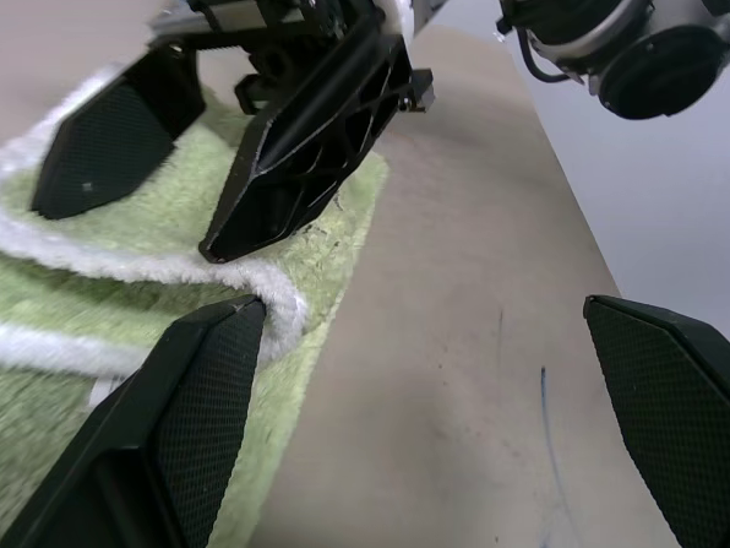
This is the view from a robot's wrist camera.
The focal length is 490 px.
farther from camera: pixel (255,305) or pixel (320,383)? Tell me briefly.
Pixel (320,383), I'd say.

From where this photo was taken, how far away is pixel (328,34), in centimeters? Tell me briefly.
Estimated at 12.8cm.

What is the direct line distance between pixel (336,533) and pixel (328,34), in centimeters? Tell me briefly.
They're about 12.8cm apart.

Which one is closer up, pixel (506,102) or pixel (141,314)? Tell me briefly.
Pixel (141,314) is closer.

Does the gap between the lens and pixel (336,533) exceed 7cm?
yes

Along the viewing direction, how far away is pixel (289,547), in centimeters? Tell me briefly.
It's roughly 11.2cm from the lens.

